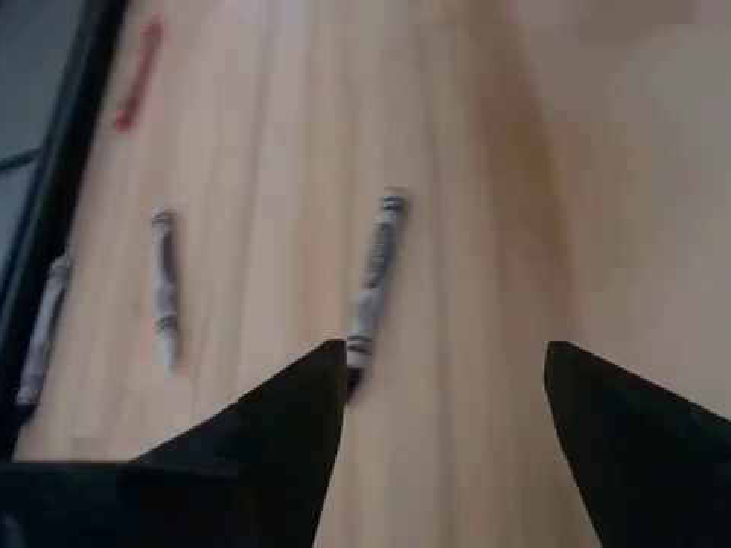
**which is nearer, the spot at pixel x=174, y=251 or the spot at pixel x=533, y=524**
spot at pixel x=533, y=524

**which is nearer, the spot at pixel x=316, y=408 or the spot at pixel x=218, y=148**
spot at pixel x=316, y=408

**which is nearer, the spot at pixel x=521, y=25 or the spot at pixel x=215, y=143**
spot at pixel x=521, y=25

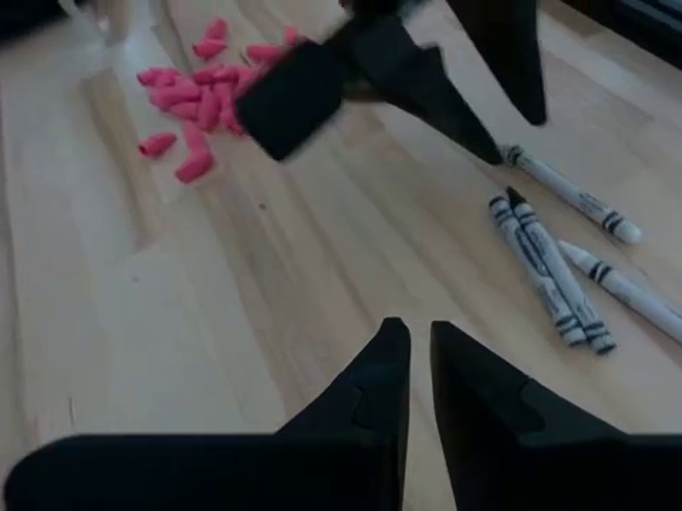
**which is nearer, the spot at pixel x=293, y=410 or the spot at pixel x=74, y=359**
spot at pixel x=293, y=410

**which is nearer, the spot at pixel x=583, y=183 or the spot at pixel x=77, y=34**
spot at pixel x=583, y=183

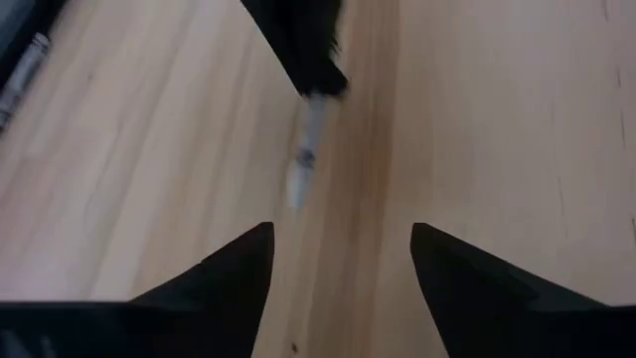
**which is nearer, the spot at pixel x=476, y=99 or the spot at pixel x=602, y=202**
spot at pixel x=602, y=202

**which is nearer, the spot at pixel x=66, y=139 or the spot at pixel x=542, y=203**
spot at pixel x=542, y=203

